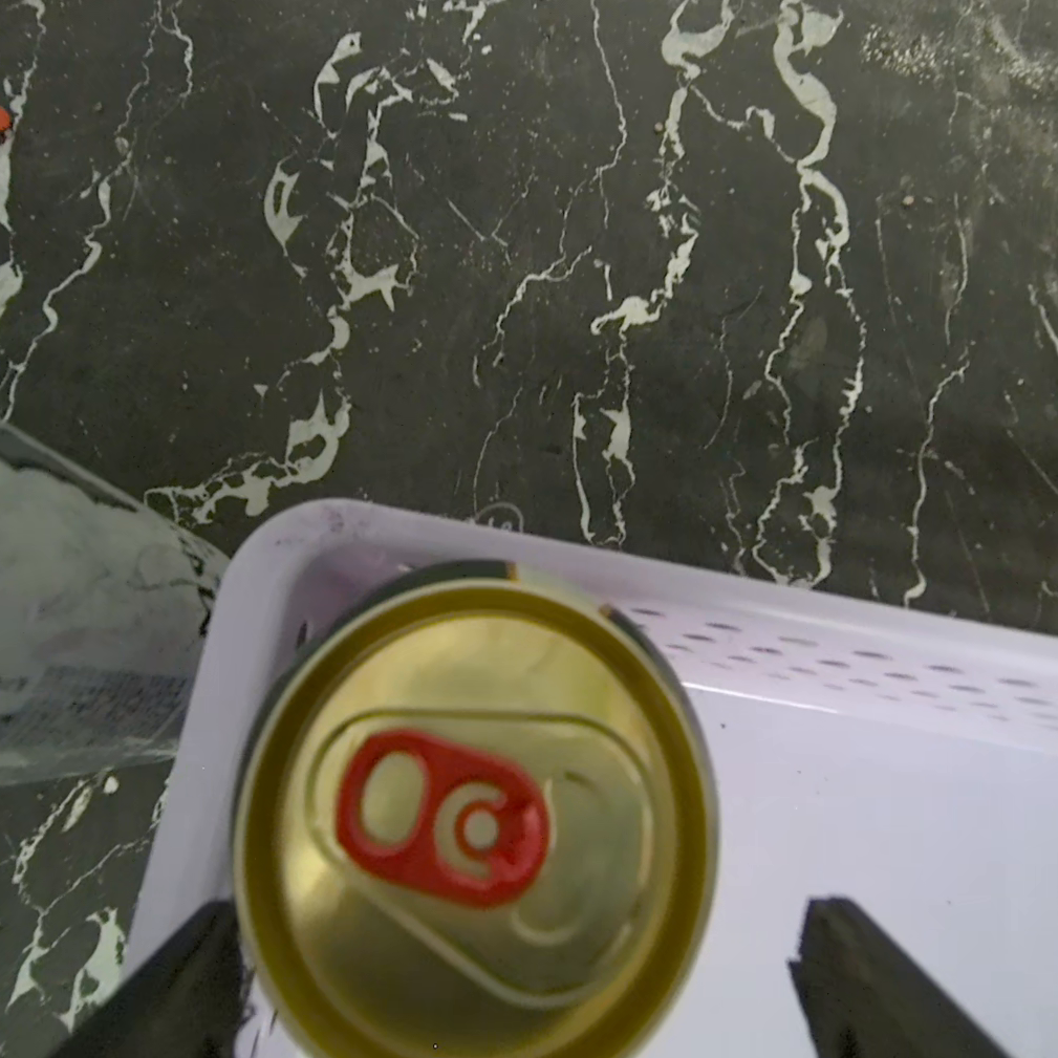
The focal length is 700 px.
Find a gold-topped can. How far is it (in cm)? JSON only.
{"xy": [474, 813], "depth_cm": 8.3}
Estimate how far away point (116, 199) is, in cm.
22.3
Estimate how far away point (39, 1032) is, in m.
0.174
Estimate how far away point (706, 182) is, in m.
0.236
